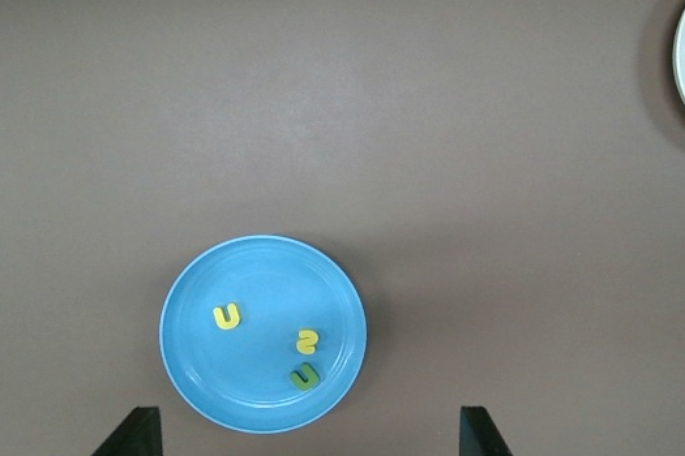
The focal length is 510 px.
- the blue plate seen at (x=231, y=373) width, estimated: 20cm
